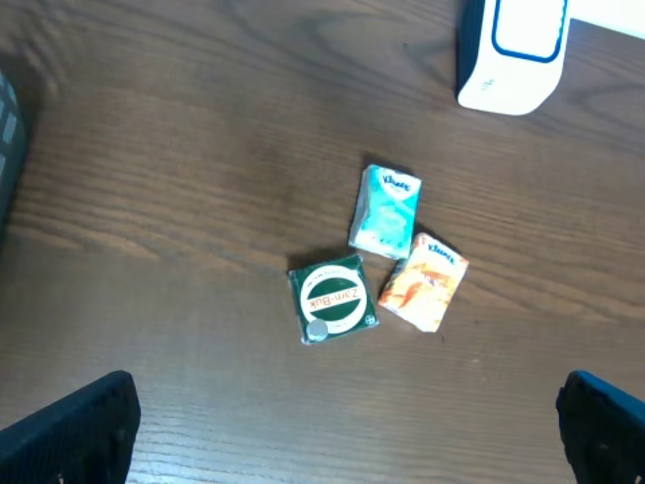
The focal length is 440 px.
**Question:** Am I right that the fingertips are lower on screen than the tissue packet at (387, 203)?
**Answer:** Yes

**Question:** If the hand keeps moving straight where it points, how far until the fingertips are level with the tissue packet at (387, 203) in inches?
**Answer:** Roughly 11.2 inches

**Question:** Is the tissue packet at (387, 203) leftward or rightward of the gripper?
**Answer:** Right

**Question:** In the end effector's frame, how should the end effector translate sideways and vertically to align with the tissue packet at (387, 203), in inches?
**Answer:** Right by 1.4 inches and down by 2.5 inches

